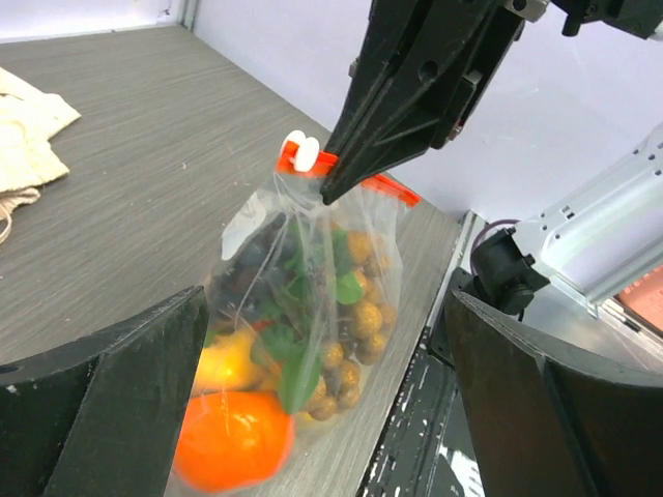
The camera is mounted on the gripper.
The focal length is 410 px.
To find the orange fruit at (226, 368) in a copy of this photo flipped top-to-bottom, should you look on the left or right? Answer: left
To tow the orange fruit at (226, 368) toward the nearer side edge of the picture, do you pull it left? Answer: yes
